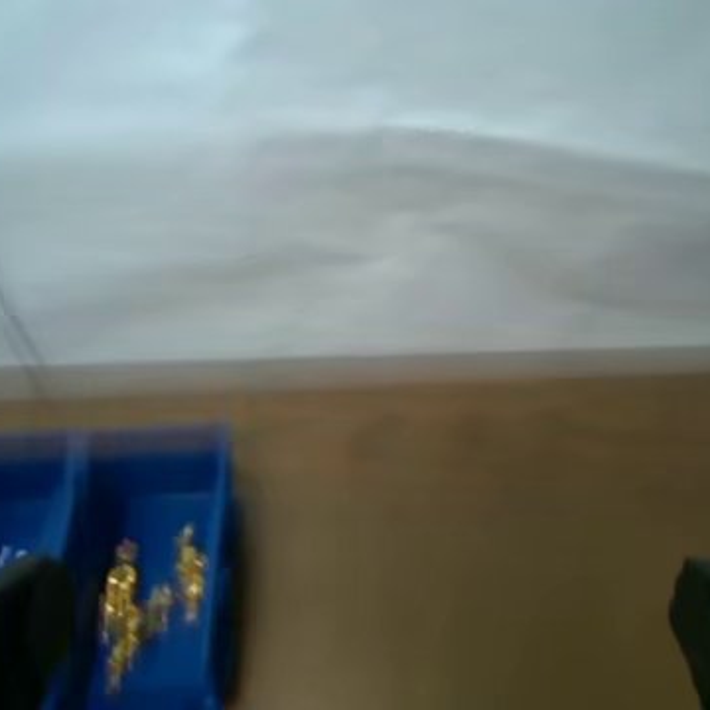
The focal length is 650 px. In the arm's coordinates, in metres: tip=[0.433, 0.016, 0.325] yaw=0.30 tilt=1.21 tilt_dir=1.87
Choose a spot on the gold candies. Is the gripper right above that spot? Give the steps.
Gold candies: pixel (125, 590)
Going straight down, the gripper lands: below the image
Error right in the image ≈ -0.164 m
Error up in the image ≈ 0.118 m
Image right, in the arm's axes = (cos(yaw), sin(yaw)) = (cos(0.30), sin(0.30)) = (0.955, 0.296)
Image up, in the arm's axes = (-sin(yaw), cos(yaw)) = (-0.296, 0.955)
Move = error right × image right + error up × image up = -0.164 × (0.955, 0.296) + 0.118 × (-0.296, 0.955) = (-0.192, 0.064) m
Goal = tip + move = (0.433, 0.016) + (-0.192, 0.064) = (0.241, 0.080) m
Distance to move = √((-0.192)² + 0.064²) = 0.202 m
Lined up (within 0.02 m)? 0.202 ≥ 0.02, so no
